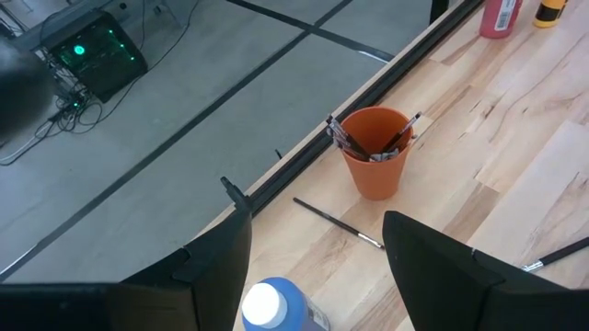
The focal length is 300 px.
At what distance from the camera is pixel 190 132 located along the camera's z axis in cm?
192.6

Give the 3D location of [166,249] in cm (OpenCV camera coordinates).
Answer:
(-64.5, 40.3, 147.1)

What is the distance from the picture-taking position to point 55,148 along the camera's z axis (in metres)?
2.21

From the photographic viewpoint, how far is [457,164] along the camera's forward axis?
0.40m

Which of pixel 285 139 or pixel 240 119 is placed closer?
pixel 285 139

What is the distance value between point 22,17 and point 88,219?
1.87 m

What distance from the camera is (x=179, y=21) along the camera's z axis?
112.66 inches

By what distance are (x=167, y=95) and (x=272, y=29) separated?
968 millimetres

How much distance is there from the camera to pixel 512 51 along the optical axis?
1.590 ft

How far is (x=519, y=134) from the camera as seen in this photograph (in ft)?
1.31

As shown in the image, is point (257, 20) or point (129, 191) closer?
point (129, 191)

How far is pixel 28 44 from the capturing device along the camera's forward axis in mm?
2024

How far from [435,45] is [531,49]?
144 millimetres

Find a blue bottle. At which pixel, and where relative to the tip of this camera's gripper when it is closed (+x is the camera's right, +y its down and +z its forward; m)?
[274, 308], offset (-0.025, 0.074, 0.088)

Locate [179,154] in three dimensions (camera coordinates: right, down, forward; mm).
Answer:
(-722, -84, 1833)

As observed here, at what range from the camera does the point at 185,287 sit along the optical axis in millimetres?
56

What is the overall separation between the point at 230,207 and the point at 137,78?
251.7 cm

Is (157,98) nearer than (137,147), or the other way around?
(137,147)
